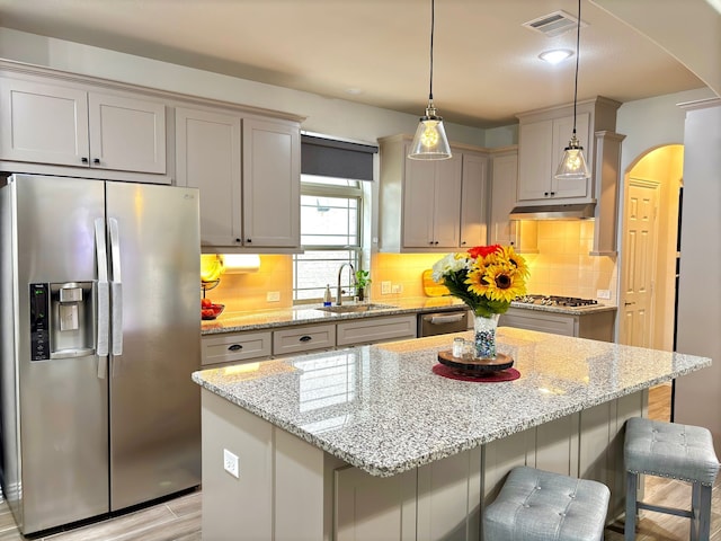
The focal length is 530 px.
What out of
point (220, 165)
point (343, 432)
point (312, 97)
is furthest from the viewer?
point (312, 97)

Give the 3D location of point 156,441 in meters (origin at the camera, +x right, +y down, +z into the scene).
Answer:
(-1.15, 0.96, 3.01)

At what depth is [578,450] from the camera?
7.95 feet

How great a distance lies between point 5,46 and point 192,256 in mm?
1630

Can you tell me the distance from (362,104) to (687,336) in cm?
313

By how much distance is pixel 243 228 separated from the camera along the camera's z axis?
3.75 meters

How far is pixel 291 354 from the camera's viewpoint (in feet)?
12.3

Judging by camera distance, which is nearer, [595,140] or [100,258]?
[100,258]

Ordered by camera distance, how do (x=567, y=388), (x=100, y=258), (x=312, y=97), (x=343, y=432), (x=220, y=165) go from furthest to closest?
(x=312, y=97) → (x=220, y=165) → (x=100, y=258) → (x=567, y=388) → (x=343, y=432)

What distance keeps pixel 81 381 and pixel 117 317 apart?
1.24 feet

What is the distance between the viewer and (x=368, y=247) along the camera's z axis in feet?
16.3

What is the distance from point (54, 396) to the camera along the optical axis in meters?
2.69

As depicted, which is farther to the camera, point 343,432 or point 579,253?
point 579,253

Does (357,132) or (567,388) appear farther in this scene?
(357,132)

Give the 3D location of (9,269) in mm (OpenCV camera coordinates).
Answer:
(-1769, -3, 2695)

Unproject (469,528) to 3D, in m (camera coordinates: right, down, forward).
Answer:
(0.40, 0.96, 1.99)

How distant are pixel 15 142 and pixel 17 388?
4.20 feet

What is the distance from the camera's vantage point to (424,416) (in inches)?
67.6

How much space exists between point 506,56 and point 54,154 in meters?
2.81

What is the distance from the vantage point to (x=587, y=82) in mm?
4070

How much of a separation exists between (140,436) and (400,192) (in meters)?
2.87

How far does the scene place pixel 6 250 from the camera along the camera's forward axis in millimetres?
2754

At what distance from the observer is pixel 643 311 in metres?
5.31
